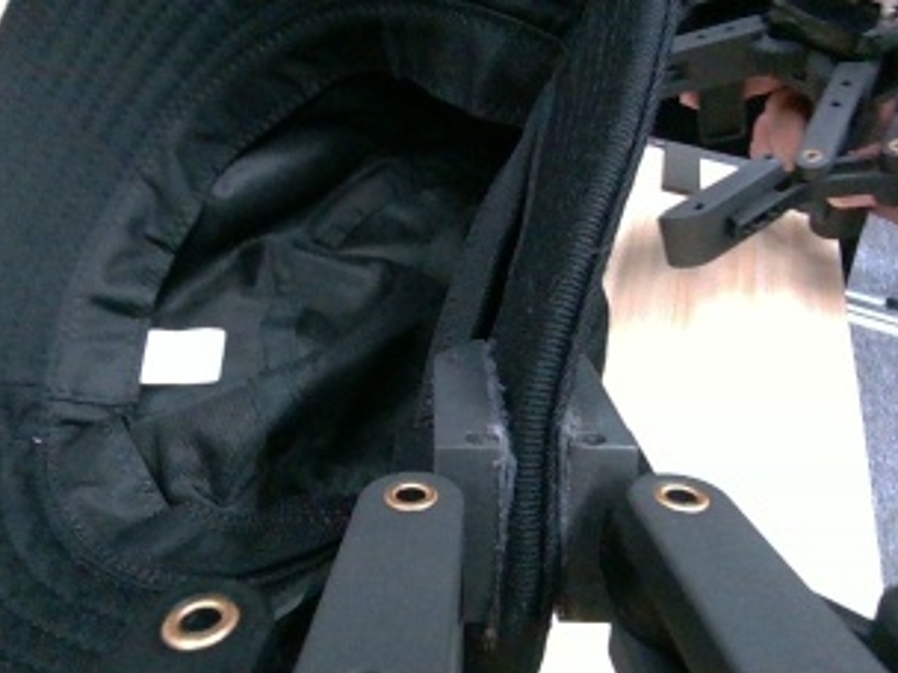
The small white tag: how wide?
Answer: Around 1.2 inches
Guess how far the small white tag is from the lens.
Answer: Around 9.9 inches
